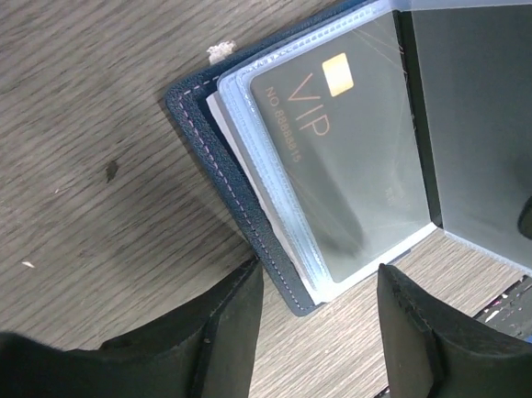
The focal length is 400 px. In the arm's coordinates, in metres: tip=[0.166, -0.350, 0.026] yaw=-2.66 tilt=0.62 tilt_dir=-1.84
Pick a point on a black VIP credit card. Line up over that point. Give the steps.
Black VIP credit card: at (332, 96)
Where the gripper would land: (317, 269)
Gap right in the picture: about 0.005 m
Gap up in the picture: about 0.063 m
Picture right, in the arm's axes = (cos(yaw), sin(yaw)) = (cos(-2.66), sin(-2.66)) = (-0.886, -0.463)
Picture up, in the arm's axes = (-sin(yaw), cos(yaw)) = (0.463, -0.886)
Move = gap right * picture right + gap up * picture up = 0.005 * (-0.886, -0.463) + 0.063 * (0.463, -0.886) = (0.025, -0.058) m
New position = tip + move = (0.166, -0.350) + (0.025, -0.058) = (0.191, -0.408) m
Length of the move = sqrt(0.025^2 + (-0.058)^2) = 0.063 m
Already lined up (within 0.02 m)? 0.063 >= 0.02, so no
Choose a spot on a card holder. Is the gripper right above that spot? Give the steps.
Card holder: at (188, 93)
Where the gripper would land: (317, 269)
Gap right in the picture: about -0.037 m
Gap up in the picture: about 0.065 m
Picture right, in the arm's axes = (cos(yaw), sin(yaw)) = (cos(-2.66), sin(-2.66)) = (-0.886, -0.463)
Picture up, in the arm's axes = (-sin(yaw), cos(yaw)) = (0.463, -0.886)
Move = gap right * picture right + gap up * picture up = -0.037 * (-0.886, -0.463) + 0.065 * (0.463, -0.886) = (0.063, -0.040) m
New position = tip + move = (0.166, -0.350) + (0.063, -0.040) = (0.229, -0.390) m
Length of the move = sqrt(0.063^2 + (-0.040)^2) = 0.075 m
Lined up (within 0.02 m)? 0.075 >= 0.02, so no
